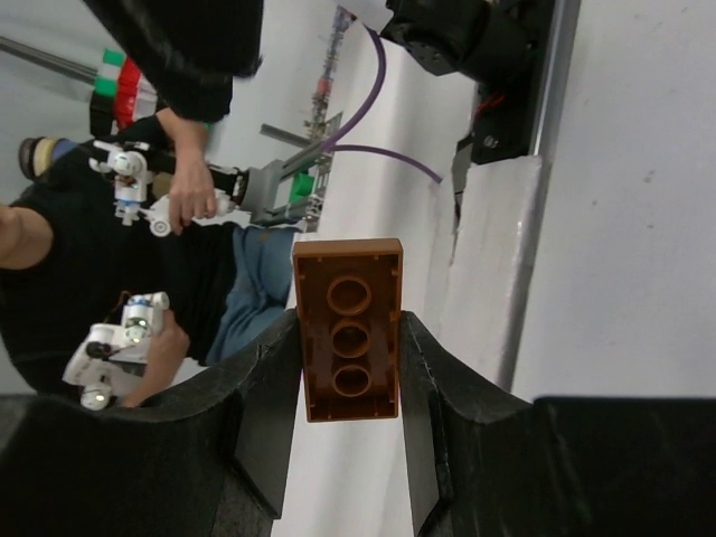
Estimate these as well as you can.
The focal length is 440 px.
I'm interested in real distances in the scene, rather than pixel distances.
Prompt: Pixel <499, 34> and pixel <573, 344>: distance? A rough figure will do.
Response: approx. 27 centimeters

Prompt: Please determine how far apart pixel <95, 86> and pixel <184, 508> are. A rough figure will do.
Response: approx. 185 centimeters

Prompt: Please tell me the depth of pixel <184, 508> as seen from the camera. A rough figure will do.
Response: approx. 6 centimeters

